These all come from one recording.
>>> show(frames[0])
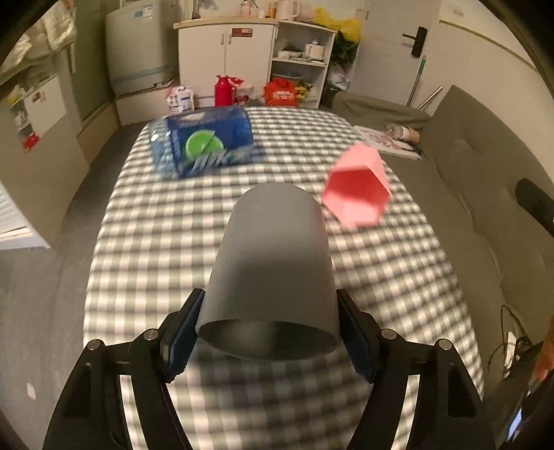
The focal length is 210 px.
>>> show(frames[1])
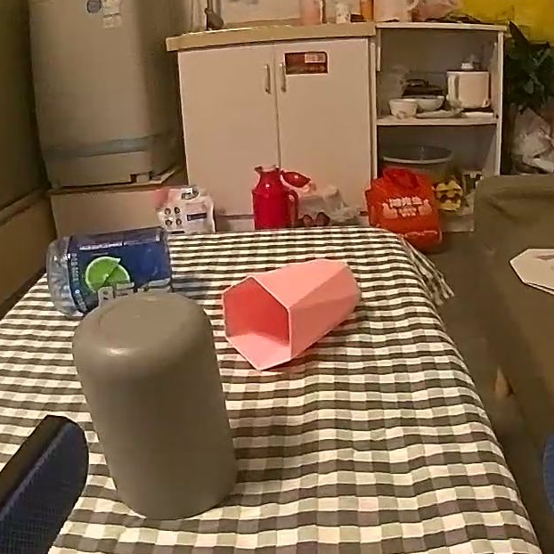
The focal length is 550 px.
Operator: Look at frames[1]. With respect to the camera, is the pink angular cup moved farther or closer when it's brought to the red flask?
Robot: farther
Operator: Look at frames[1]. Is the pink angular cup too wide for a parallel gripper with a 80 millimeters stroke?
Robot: No.
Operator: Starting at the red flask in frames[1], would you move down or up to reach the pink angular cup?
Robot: down
